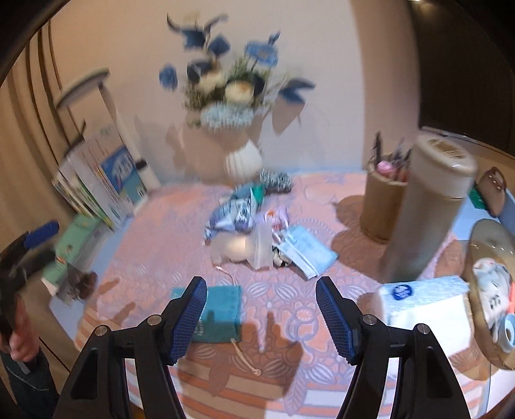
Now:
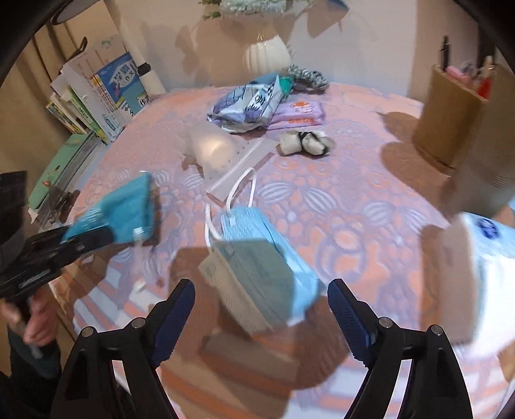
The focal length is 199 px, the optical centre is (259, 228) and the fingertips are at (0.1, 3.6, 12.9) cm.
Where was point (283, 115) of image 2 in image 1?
[260, 225]
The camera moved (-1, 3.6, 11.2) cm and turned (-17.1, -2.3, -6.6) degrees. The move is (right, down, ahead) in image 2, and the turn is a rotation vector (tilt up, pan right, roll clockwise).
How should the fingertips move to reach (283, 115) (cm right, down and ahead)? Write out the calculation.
Same point in image 1: (260, 225)
Lens distortion: too large to triangulate
Depth ≈ 22.0 cm
Right of the camera ≈ 3.0 cm
Down from the camera ≈ -14.1 cm
From the fingertips = (right, down, depth) - fingertips = (3.0, -14.1, 22.0) - (0.1, 3.6, 12.9) = (2.9, -17.7, 9.1) cm
Between the fingers? no
